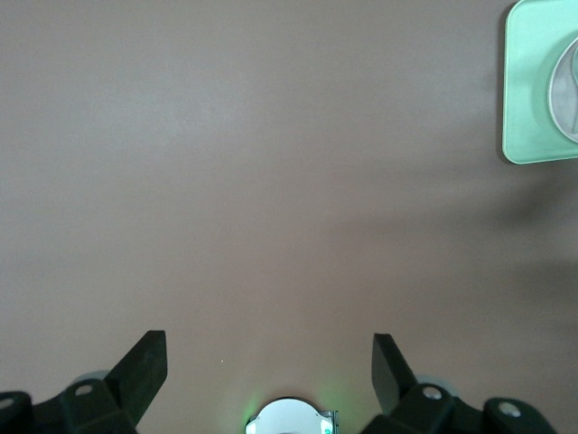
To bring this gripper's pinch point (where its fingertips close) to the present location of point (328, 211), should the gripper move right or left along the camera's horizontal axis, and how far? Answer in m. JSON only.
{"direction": "right", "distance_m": 0.078}

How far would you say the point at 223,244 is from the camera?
0.666 meters

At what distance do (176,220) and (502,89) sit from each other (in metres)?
0.625

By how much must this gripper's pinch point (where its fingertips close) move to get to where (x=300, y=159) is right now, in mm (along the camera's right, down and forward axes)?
(25, -172, 464)

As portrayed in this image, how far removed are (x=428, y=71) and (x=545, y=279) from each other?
1.508 ft

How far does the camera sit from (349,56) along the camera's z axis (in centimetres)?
58.9

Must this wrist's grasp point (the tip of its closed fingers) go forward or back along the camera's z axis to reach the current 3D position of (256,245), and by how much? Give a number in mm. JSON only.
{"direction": "forward", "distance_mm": 501}

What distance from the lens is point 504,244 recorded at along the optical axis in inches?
26.04

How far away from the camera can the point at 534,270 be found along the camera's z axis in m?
0.673

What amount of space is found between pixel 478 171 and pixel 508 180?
0.061 metres

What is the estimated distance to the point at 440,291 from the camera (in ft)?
2.244

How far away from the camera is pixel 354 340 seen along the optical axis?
710 mm

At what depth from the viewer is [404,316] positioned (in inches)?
27.42

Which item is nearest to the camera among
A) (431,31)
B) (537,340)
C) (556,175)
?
(431,31)

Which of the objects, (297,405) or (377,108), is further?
(297,405)

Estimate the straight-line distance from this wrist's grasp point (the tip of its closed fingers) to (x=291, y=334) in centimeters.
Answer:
56.9

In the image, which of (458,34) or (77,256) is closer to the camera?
(458,34)

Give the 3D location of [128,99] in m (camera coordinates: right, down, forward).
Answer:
(-0.285, -0.213, 0.607)

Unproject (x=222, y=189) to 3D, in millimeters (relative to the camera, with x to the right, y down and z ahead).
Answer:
(-127, -58, 642)

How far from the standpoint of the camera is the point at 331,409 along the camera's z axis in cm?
74.8

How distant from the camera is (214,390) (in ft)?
2.427

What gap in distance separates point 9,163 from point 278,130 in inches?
19.51

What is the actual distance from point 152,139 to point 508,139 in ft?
2.079

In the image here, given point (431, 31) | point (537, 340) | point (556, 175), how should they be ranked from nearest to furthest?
1. point (431, 31)
2. point (556, 175)
3. point (537, 340)

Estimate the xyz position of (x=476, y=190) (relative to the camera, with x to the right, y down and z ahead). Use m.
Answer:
(0.339, -0.056, 0.638)

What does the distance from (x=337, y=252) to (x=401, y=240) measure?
0.123 m
